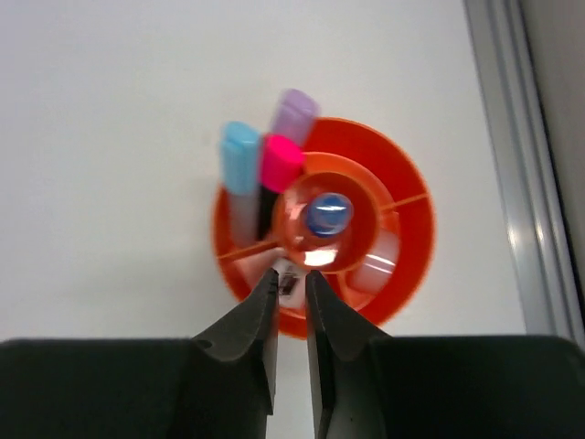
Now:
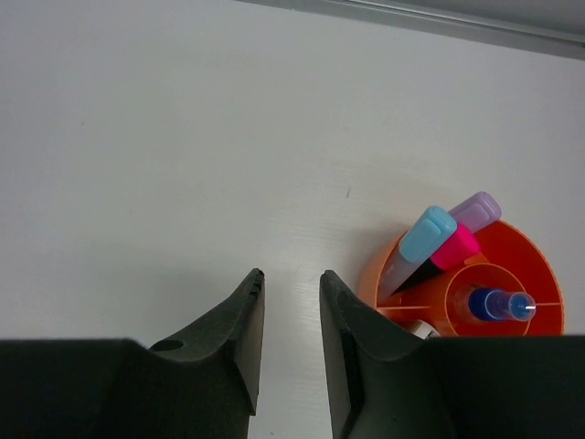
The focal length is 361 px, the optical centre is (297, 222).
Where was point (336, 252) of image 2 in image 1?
[204, 210]
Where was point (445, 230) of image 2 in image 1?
[245, 146]
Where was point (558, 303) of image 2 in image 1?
[423, 195]
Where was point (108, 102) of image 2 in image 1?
out of view
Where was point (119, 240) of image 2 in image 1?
out of view
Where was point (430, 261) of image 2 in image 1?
[263, 187]
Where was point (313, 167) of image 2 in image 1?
[160, 124]
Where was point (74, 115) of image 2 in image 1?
out of view
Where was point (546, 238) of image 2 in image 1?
[432, 128]
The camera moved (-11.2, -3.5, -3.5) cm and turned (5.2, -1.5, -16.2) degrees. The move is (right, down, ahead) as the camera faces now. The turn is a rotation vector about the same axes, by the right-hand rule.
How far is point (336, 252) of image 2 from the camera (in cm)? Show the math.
In image 1: (204, 210)
Lens distortion: small
Corrected for the turn = (204, 210) rotated by (-5.2, 1.5, 16.2) degrees = (216, 218)
Shift in x = 216 - 336 = -120 px
Pixels from centre = 216 - 297 = -81 px
Depth = (focal length × move right - pixels from centre × move ahead) / shift = (361 × (-11.2) - (-81) × (-3.5)) / (-120) = (-4043.2 - 283.5) / (-120) = -4326.7 / (-120) = 36.1 cm
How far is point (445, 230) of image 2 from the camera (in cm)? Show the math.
In image 1: (245, 146)
Lens distortion: small
Corrected for the turn = (245, 146) rotated by (-5.2, 1.5, 16.2) degrees = (274, 170)
Shift in x = 274 - 445 = -171 px
Pixels from centre = 274 - 297 = -23 px
Depth = (focal length × move right - pixels from centre × move ahead) / shift = (361 × (-11.2) - (-23) × (-3.5)) / (-171) = (-4043.2 - 80.5) / (-171) = -4123.7 / (-171) = 24.1 cm
